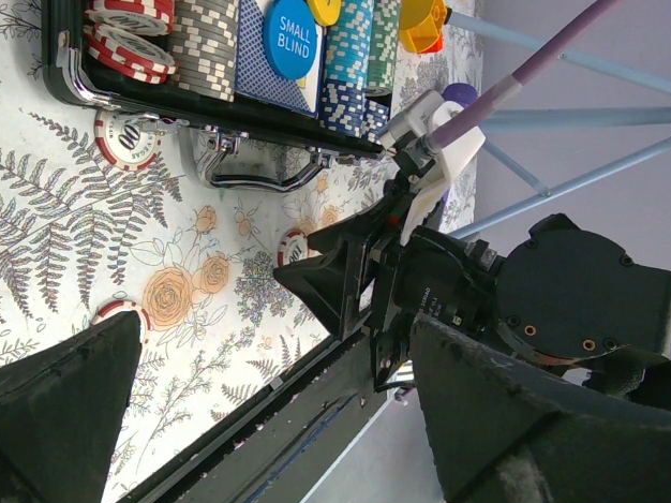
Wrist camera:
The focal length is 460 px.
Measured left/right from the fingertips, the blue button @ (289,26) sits 0.010 m to the right.
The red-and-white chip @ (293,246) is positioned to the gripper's right.
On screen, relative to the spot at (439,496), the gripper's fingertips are higher.
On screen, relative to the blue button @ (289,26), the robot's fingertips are lower.
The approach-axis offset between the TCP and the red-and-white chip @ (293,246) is 0.181 m.
